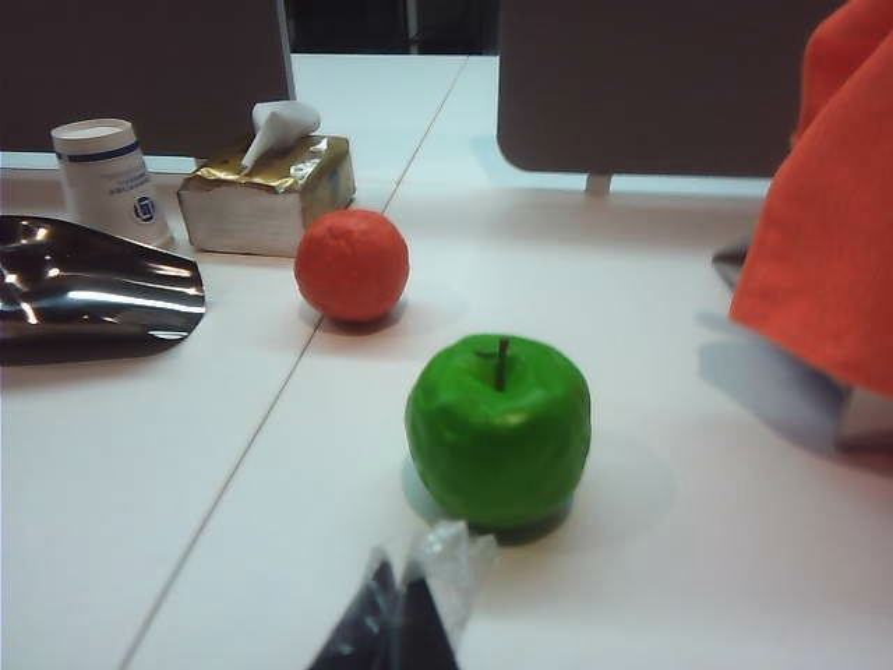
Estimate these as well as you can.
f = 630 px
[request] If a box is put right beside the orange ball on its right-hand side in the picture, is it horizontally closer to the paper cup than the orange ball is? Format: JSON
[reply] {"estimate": "no"}
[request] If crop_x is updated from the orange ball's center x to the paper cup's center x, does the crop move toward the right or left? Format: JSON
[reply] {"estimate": "left"}
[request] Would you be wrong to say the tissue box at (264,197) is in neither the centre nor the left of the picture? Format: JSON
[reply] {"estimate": "yes"}
